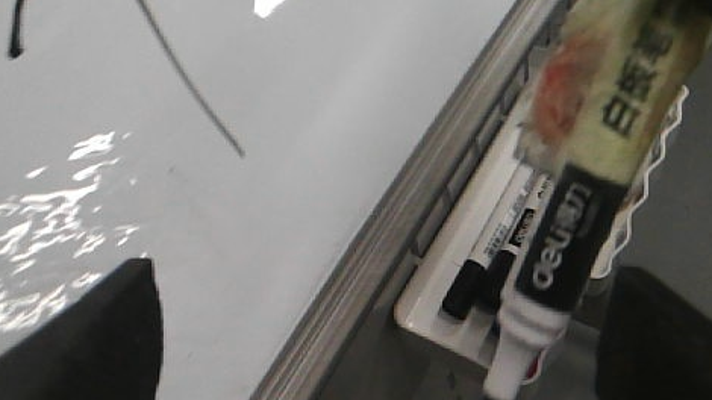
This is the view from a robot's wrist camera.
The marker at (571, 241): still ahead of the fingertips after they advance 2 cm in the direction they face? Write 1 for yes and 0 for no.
1
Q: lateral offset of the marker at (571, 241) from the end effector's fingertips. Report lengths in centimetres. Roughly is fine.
4 cm right, approximately.
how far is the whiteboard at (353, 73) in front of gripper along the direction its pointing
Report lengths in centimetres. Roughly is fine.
About 17 cm.
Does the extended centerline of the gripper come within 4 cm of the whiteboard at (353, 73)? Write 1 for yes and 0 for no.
1
